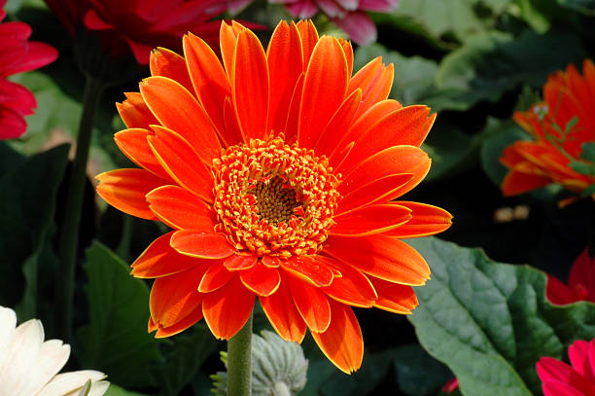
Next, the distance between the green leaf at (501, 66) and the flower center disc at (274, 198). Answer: 23 centimeters
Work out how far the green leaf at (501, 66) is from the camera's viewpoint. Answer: 54 centimeters
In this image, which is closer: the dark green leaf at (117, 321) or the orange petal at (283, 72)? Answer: the orange petal
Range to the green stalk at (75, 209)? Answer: 39 centimeters
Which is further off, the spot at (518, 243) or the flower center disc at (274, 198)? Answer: the spot at (518, 243)
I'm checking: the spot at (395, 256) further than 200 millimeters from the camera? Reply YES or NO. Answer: YES
